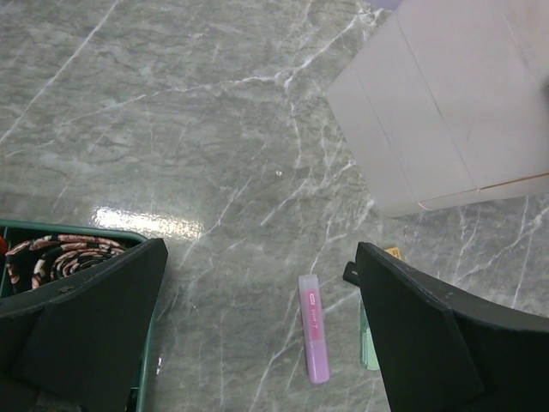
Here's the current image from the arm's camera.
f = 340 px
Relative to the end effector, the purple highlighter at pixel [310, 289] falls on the right.
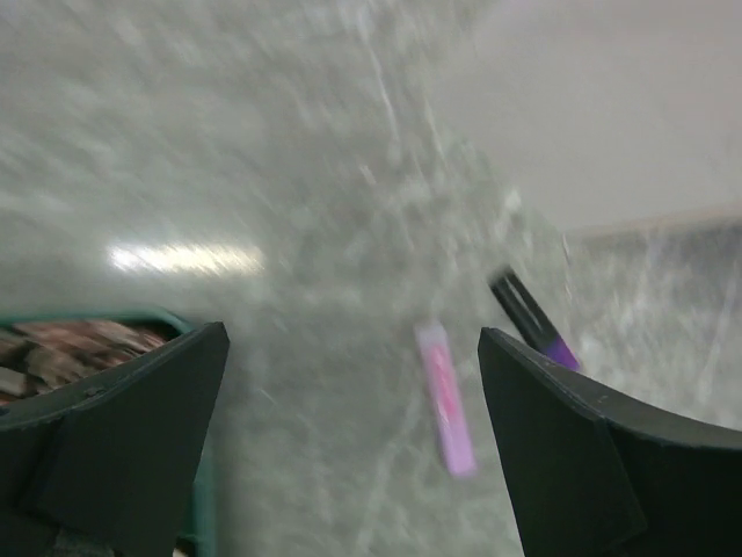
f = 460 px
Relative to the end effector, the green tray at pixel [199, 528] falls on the left.
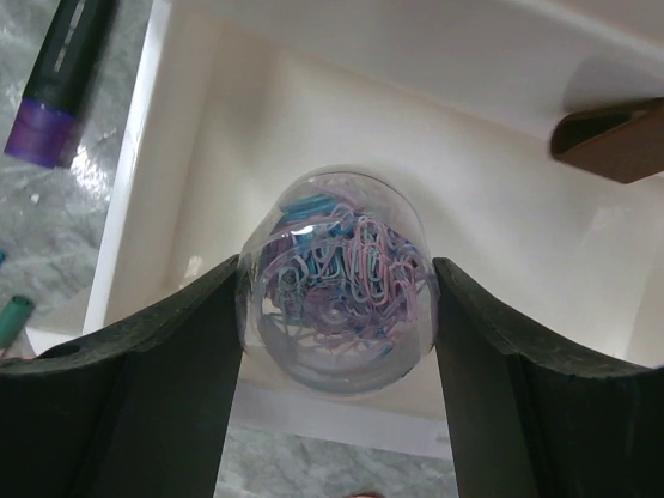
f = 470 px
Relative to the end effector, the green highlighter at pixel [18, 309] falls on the left.
